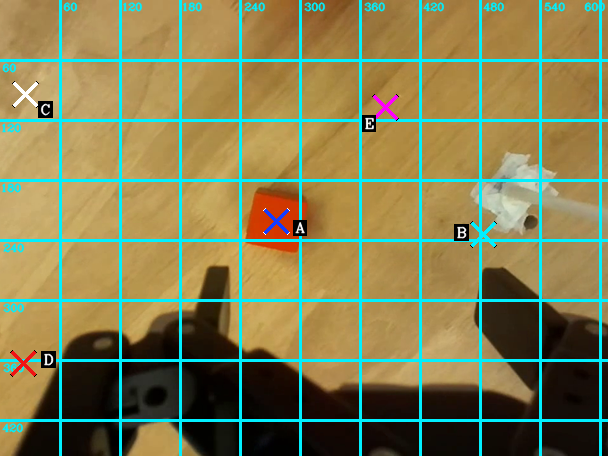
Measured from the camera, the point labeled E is 29.9 cm away.
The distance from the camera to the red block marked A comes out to 27.9 cm.
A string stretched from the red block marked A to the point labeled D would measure 21.5 cm.
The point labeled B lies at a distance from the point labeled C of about 31.2 cm.
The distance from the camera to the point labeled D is 31.9 cm.
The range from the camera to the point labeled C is 28.6 cm.
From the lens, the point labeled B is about 31.8 cm away.
